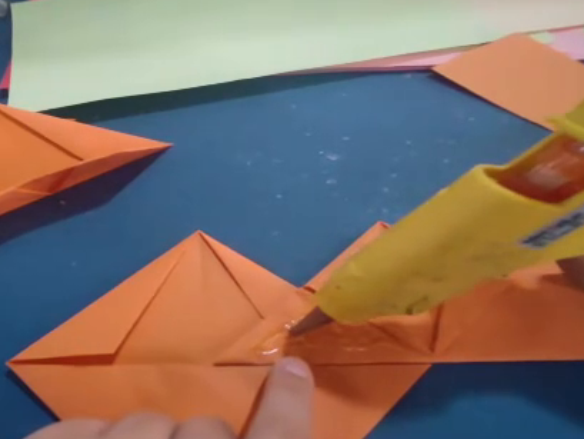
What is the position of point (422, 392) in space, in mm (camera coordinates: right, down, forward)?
(39, 74, 171)

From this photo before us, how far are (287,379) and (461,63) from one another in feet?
0.824

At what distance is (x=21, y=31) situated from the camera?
0.303 m

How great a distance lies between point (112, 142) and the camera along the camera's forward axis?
222 millimetres

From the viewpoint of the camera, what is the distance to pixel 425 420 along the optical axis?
16.5 cm

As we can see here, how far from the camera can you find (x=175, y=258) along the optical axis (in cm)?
18.9

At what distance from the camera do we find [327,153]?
24.7 cm

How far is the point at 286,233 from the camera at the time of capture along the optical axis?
8.25 inches

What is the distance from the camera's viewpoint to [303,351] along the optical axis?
174mm

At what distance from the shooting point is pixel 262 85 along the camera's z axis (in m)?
0.276

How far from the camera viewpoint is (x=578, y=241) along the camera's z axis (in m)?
0.139

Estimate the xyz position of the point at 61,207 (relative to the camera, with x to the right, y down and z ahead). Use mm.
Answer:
(-111, -8, 203)

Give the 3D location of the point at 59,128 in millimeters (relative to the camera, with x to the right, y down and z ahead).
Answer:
(-116, -63, 210)
